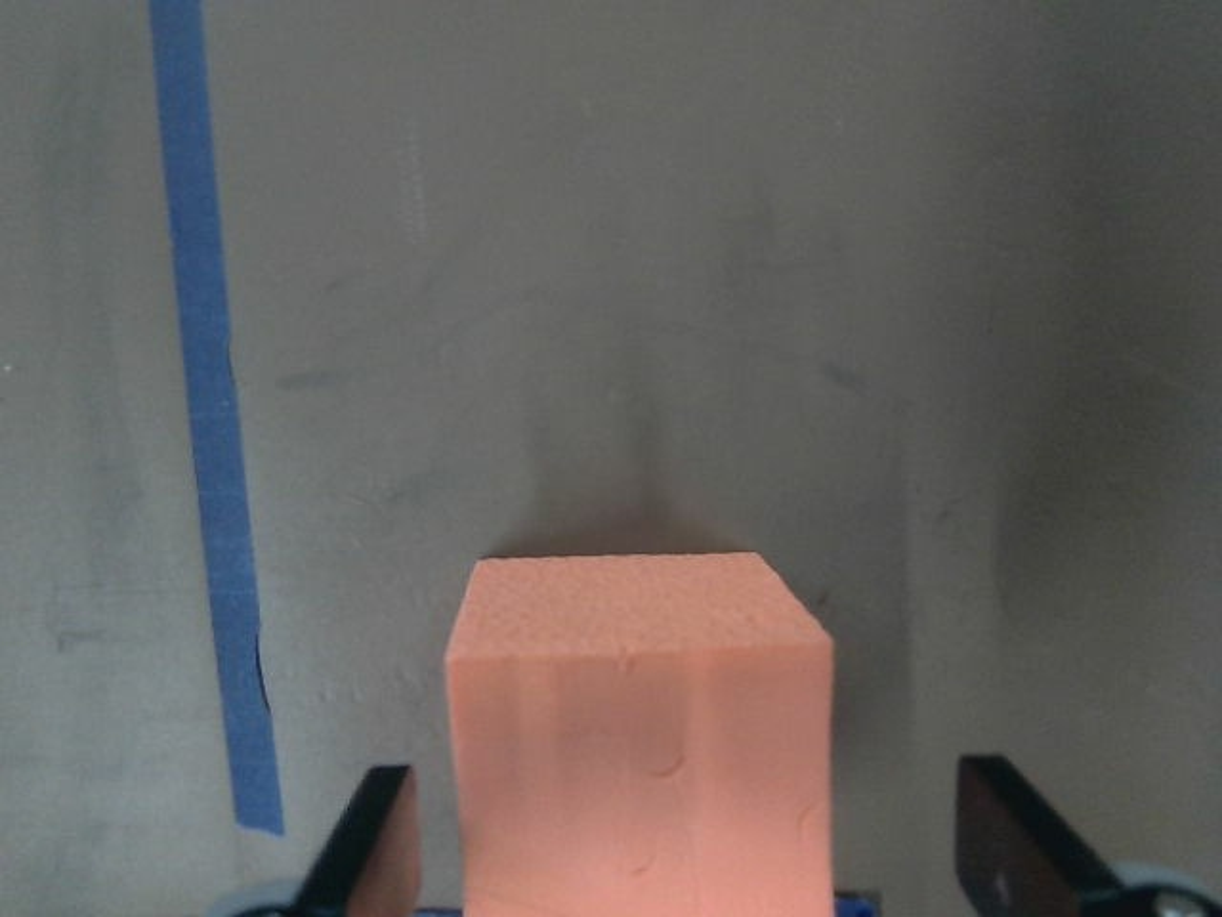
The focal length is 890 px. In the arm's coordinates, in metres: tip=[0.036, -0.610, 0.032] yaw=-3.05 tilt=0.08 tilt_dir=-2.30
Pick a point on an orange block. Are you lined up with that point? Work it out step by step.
Orange block: pixel (642, 698)
Going straight down, the gripper lands at: (680, 780)
Gap right in the image ≈ -0.009 m
Gap up in the image ≈ 0.024 m
Image right, in the arm's axes = (cos(yaw), sin(yaw)) = (cos(-3.05), sin(-3.05)) = (-0.996, -0.091)
Image up, in the arm's axes = (-sin(yaw), cos(yaw)) = (0.091, -0.996)
Move = gap right · image right + gap up · image up = -0.009 · (-0.996, -0.091) + 0.024 · (0.091, -0.996) = (0.011, -0.023) m
Goal = tip + move = (0.036, -0.610) + (0.011, -0.023) = (0.047, -0.633) m
Length of the move = √(0.011² + (-0.023)²) = 0.025 m
Lined up (within 0.02 m)? 0.025 ≥ 0.02, so no
